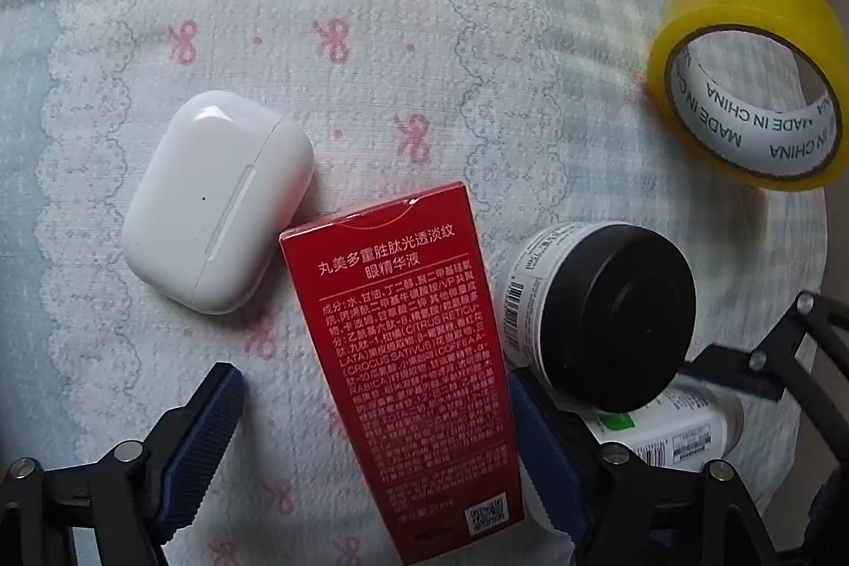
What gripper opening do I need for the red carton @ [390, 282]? 3.9 centimeters.
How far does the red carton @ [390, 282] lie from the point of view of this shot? 8.2 centimeters.
